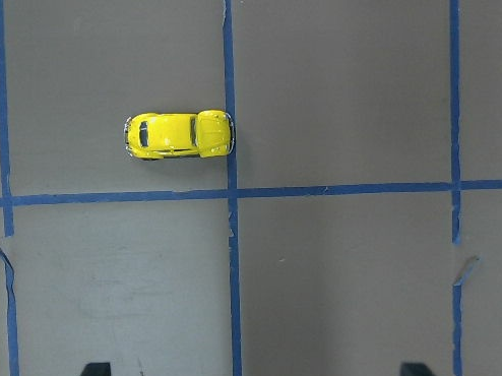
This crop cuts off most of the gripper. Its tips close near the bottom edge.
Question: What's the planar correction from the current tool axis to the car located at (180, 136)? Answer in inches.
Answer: In the tool frame, pointing the fingers straight at the car located at (180, 136) calls for a shift of 1.9 inches left and 3.5 inches up.

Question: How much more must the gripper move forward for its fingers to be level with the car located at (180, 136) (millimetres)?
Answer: 315 millimetres ahead.

